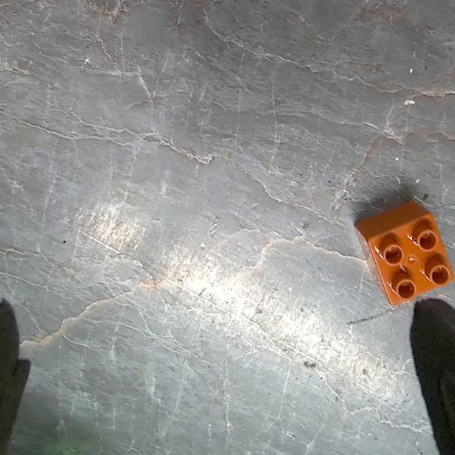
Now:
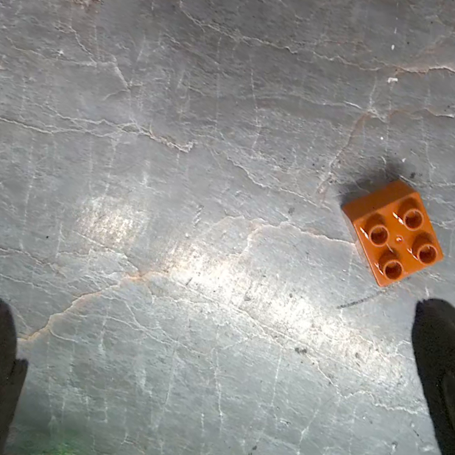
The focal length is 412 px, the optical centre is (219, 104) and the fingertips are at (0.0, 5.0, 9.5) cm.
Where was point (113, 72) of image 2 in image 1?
[137, 83]
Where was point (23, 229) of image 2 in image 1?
[41, 233]
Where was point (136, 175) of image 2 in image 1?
[154, 184]
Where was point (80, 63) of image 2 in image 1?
[105, 72]
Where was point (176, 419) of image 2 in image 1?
[183, 428]
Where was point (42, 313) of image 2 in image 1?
[56, 317]
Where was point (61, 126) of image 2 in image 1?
[83, 133]
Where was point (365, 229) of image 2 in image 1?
[379, 248]
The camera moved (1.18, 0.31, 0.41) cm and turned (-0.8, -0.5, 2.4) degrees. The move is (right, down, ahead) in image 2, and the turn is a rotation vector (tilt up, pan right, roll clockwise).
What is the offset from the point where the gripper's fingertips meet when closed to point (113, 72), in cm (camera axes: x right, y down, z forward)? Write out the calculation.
Same point in image 1: (137, 83)
Lens distortion: small
Without the rotation = (137, 83) rotated by (0.8, 0.5, -2.4) degrees = (140, 81)
Shift in x = 140 − 113 = 27 px
Pixels from centre = 140 − 219 = -79 px
Depth = (focal length × move right − pixels from centre × move ahead) / shift = (412 × 1.18 − (-79) × 0.41) / 27 = (486.16 − (-32.39)) / 27 = 518.55 / 27 = 19.2 cm
Right of the camera = (x − centre x) × depth / focal length = (113 − 219) × 19.2 / 412 = -4.9 cm
Down from the camera = (y − centre y) × depth / focal length = (72 − 104) × 19.2 / 412 = -1.5 cm
Offset = (right, down, depth) − fingertips = (-4.9, -1.5, 19.2) − (0.0, 5.0, 9.5) = (-4.9, -6.5, 9.7) cm
Would the fingertips close on that exact spot? no
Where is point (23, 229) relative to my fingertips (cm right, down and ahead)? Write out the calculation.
Same point in image 1: (41, 233)
Lens distortion: small
Without the rotation = (41, 233) rotated by (0.8, 0.5, -2.4) degrees = (51, 233)
Shift in x = 51 − 23 = 28 px
Pixels from centre = 51 − 219 = -168 px
Depth = (focal length × move right − pixels from centre × move ahead) / shift = (412 × 1.18 − (-168) × 0.41) / 28 = (486.16 − (-68.88)) / 28 = 555.04 / 28 = 19.8 cm
Right of the camera ≈ -9.5 cm
Down from the camera ≈ 5.7 cm
Offset = (right, down, depth) − fingertips = (-9.5, 5.7, 19.8) − (0.0, 5.0, 9.5) = (-9.5, 0.7, 10.3) cm
Would the fingertips close on that exact spot? no
